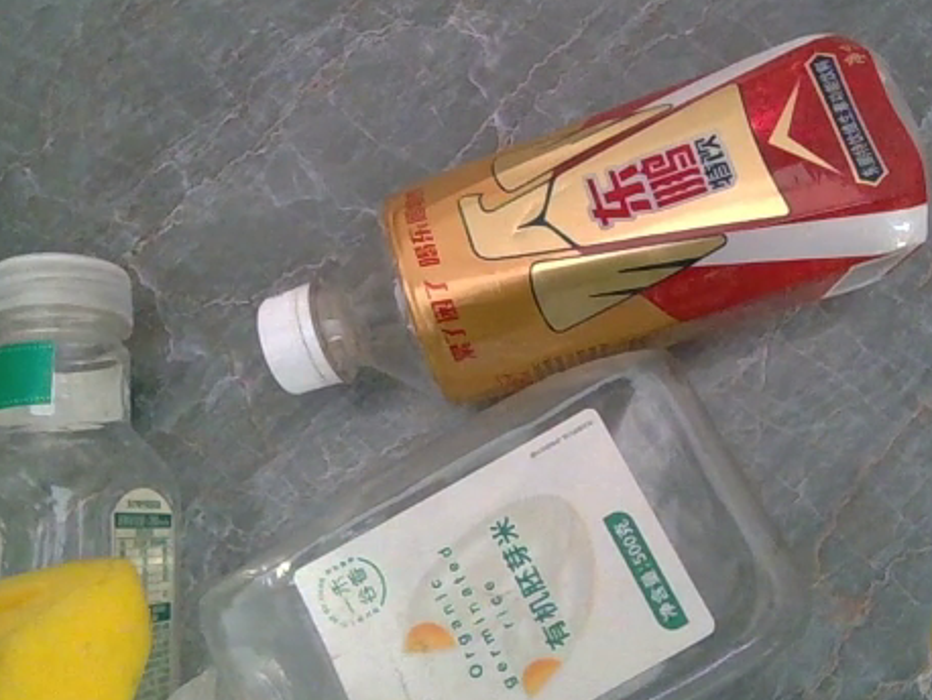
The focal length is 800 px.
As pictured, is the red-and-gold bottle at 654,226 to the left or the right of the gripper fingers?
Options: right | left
right
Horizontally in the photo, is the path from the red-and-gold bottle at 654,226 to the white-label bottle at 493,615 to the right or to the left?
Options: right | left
left
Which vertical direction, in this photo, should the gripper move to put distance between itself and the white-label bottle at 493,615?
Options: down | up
up
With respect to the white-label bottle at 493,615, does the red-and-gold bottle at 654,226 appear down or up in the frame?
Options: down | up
up
